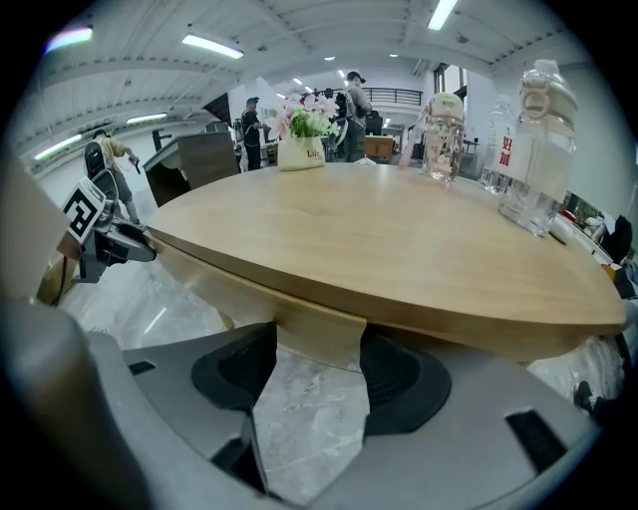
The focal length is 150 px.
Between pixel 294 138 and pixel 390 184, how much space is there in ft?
0.85

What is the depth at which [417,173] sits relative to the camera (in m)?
0.28

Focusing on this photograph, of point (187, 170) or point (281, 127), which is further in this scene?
point (187, 170)

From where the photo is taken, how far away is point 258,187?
19.9 centimetres

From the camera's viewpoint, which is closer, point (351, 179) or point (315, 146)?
point (351, 179)

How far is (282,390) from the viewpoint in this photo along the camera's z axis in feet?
1.06

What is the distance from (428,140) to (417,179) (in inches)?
4.78

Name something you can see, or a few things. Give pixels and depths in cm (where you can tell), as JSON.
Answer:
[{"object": "bottle", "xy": [535, 150]}, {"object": "white vase", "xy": [302, 152], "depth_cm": 31.7}]

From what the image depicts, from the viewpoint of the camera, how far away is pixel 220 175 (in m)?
0.94

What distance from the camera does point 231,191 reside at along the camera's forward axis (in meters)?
0.20

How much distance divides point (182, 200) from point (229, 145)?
1089 mm

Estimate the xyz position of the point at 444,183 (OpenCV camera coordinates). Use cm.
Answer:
(22.6, -12.3, 21.0)

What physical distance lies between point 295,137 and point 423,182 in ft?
0.91

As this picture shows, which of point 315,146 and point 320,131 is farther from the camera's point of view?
point 315,146

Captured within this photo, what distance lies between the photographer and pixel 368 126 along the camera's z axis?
2.66 m

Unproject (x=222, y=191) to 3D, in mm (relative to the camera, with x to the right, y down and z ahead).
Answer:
(-154, -99, 211)

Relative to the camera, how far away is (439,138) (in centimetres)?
20.4

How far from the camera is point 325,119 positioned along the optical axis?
0.898ft
